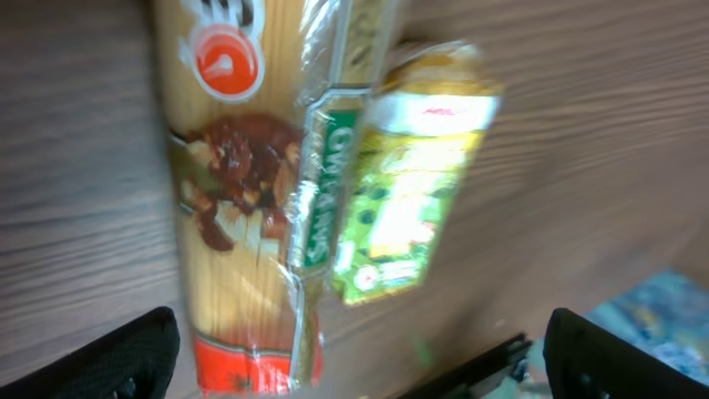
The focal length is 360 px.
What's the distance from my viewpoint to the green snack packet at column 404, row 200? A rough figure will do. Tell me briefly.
Approximately 175 mm.
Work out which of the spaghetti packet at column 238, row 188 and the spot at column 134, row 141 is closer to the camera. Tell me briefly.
It's the spaghetti packet at column 238, row 188.
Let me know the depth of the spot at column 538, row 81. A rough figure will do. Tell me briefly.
215 mm.
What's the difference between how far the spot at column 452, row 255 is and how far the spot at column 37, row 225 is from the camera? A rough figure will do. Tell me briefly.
Something like 154 mm.
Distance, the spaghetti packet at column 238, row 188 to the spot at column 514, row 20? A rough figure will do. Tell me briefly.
About 161 mm, straight-line.
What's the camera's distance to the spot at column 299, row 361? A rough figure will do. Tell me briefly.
178 mm.
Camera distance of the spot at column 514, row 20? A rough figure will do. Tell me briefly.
Its depth is about 181 mm.
